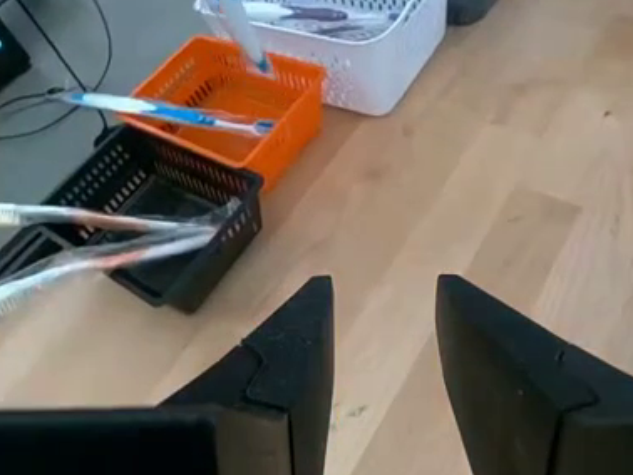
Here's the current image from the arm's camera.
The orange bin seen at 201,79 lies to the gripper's left.
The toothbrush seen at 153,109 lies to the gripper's left.
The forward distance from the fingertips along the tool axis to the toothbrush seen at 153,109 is 34.7 cm.
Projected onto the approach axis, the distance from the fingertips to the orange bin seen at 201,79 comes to 42.0 cm.
